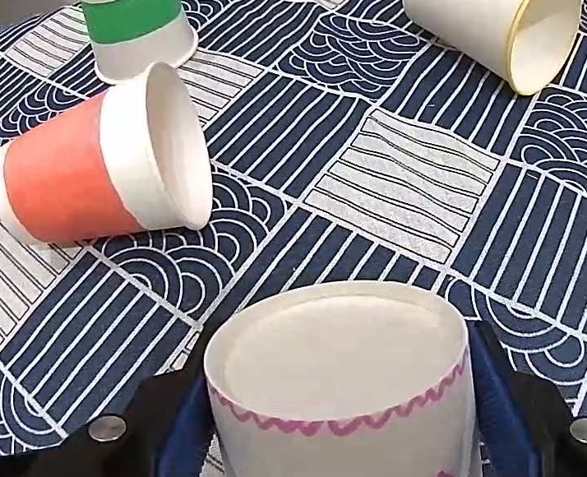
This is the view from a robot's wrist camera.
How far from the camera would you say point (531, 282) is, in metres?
Approx. 0.198 m.

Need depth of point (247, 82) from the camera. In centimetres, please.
Approx. 28.8 cm.

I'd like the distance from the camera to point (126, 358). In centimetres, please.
Approx. 20.3 cm.

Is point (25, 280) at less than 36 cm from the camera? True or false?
True.

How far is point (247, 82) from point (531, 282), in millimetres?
Approx. 192 mm.

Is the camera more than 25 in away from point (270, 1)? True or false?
False.

